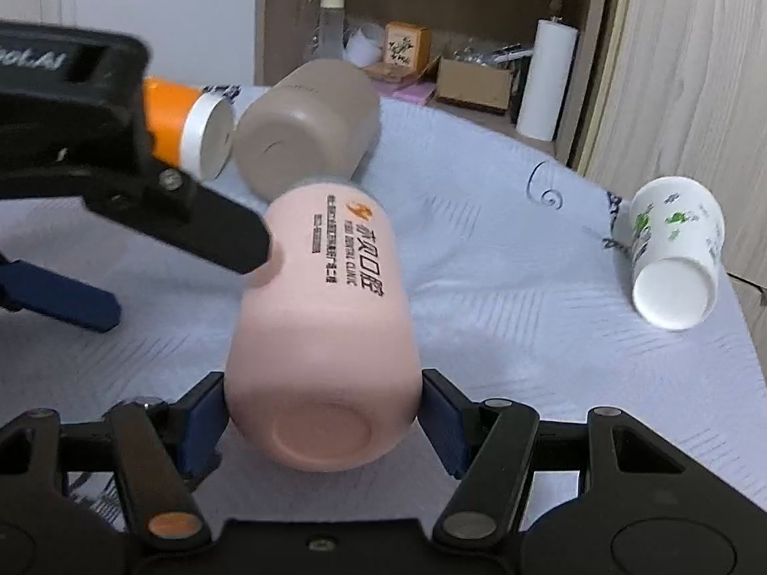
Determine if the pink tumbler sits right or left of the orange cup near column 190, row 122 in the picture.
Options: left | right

right

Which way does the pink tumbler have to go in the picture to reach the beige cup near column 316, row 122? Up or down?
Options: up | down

up

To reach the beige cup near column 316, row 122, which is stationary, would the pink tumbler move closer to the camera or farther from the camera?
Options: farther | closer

farther

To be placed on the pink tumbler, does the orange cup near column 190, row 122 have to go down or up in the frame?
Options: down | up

down

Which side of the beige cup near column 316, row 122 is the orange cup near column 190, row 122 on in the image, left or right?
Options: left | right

left

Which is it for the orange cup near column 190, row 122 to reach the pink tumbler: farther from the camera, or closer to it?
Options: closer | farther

closer

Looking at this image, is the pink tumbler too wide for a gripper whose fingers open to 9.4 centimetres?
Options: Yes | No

No

